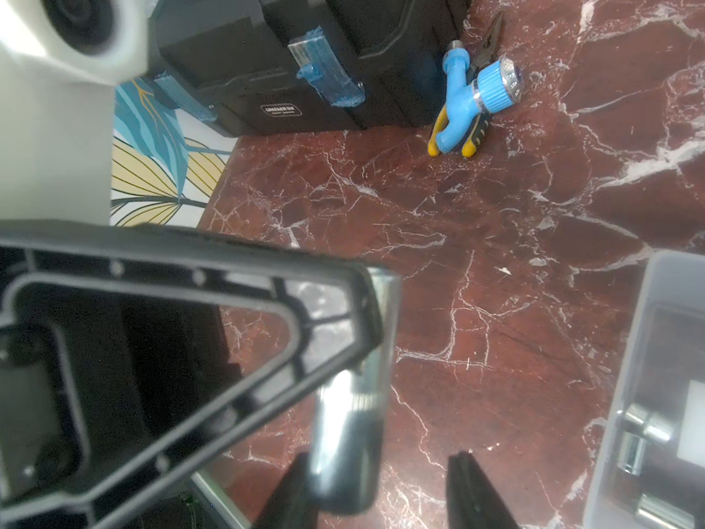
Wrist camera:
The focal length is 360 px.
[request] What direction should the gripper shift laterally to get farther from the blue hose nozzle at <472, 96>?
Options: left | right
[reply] left
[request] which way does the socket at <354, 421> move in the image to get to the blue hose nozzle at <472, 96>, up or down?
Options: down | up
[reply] up
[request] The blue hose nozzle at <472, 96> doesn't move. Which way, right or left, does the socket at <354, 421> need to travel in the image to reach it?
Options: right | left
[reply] right
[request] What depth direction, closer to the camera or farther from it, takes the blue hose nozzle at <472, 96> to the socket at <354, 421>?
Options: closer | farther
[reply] closer
